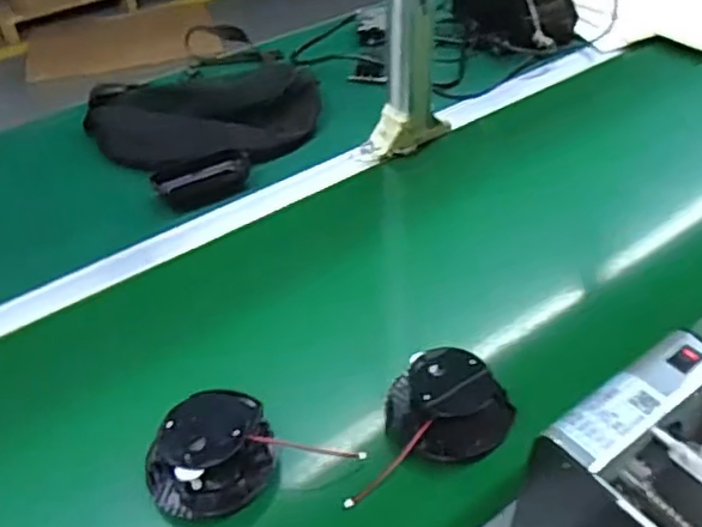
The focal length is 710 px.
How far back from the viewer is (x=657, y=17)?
1.074 meters

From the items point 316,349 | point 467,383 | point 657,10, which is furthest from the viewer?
point 657,10

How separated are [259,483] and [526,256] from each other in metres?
0.612

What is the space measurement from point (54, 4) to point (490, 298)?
7.132 ft

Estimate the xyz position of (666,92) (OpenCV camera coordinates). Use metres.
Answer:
(0.431, -0.233, 0.965)

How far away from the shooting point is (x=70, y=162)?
0.841 meters

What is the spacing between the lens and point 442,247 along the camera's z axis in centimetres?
97.6

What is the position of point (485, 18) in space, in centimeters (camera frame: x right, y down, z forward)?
(19.2, -34.9, 100.8)

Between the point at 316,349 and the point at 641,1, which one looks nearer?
the point at 316,349

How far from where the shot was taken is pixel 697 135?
94.0cm

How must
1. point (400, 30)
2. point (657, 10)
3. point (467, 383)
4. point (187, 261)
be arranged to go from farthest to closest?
point (657, 10)
point (187, 261)
point (400, 30)
point (467, 383)

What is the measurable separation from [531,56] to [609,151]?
0.172m

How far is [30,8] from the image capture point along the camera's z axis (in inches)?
94.45

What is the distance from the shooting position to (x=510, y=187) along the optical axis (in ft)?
3.293

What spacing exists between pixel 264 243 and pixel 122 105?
0.236m

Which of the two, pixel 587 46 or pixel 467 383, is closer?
pixel 467 383

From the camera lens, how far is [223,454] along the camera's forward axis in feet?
1.612

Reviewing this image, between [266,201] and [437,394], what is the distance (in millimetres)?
352

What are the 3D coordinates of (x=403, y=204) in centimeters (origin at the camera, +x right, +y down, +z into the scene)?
(7.0, -7.9, 94.5)

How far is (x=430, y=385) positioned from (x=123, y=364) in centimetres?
43.8

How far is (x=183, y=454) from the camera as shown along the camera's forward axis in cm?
48.5

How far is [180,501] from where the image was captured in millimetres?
511

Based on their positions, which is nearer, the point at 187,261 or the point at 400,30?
the point at 400,30
